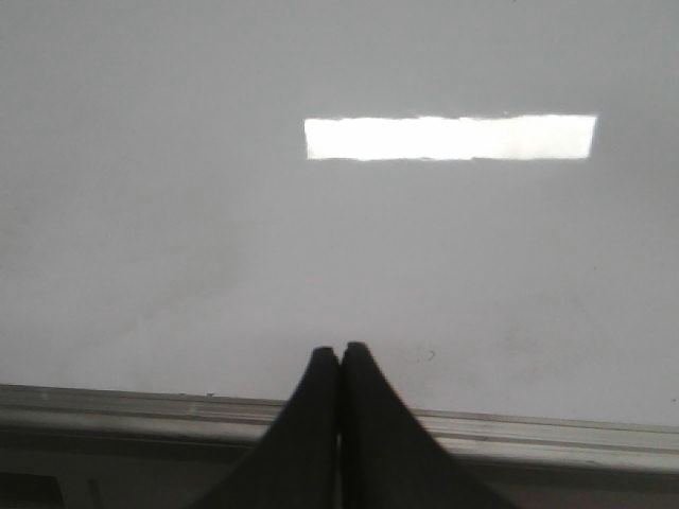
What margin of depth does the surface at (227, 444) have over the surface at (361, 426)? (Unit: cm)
About 16.3cm.
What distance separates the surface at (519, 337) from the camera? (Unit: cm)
About 24.5cm.
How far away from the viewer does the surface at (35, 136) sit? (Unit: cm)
About 29.7cm.
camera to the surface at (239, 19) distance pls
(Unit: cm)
About 29.9cm.
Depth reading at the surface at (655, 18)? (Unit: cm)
About 27.2cm.
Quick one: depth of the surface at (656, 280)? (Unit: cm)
About 24.5cm.
